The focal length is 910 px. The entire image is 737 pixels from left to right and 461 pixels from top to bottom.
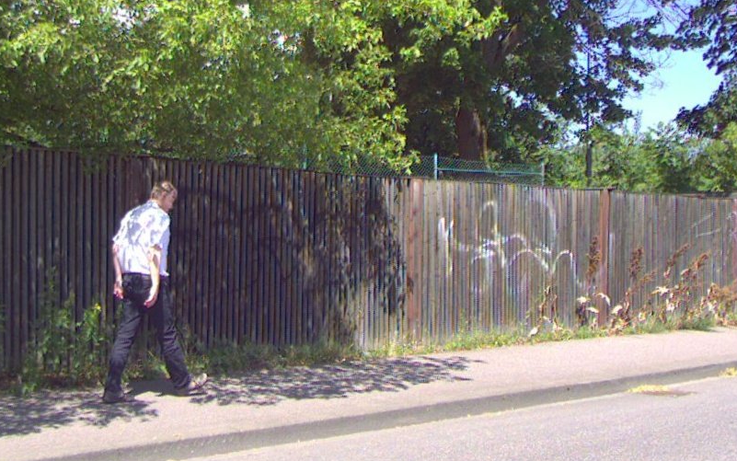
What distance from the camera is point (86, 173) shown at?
8380 mm

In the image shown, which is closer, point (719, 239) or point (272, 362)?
point (272, 362)

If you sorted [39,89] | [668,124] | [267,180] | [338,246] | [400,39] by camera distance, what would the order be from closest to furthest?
1. [39,89]
2. [267,180]
3. [338,246]
4. [400,39]
5. [668,124]

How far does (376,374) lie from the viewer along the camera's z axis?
347 inches

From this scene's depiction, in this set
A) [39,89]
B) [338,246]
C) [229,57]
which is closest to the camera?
[229,57]

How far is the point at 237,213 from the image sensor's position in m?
9.64

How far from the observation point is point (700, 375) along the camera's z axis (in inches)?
417

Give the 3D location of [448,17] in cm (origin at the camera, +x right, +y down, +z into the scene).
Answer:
(63, -168, 760)

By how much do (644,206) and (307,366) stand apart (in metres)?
7.99

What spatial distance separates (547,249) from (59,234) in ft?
24.9

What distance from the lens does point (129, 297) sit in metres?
7.28

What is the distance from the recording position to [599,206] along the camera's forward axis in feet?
47.0

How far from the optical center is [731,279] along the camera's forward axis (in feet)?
56.0

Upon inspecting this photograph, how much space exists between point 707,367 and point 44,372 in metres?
7.60

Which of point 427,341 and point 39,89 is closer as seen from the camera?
point 39,89

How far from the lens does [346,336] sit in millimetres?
10566

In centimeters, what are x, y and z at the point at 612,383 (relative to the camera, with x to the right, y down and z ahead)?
(247, 152, 983)

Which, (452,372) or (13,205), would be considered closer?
(13,205)

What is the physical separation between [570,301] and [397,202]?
12.4 ft

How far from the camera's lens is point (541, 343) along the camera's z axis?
11.5 metres

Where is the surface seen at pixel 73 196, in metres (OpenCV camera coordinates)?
(-2.79, -0.31, 8.26)

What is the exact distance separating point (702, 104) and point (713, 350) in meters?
25.8

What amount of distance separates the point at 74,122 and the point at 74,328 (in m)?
1.97
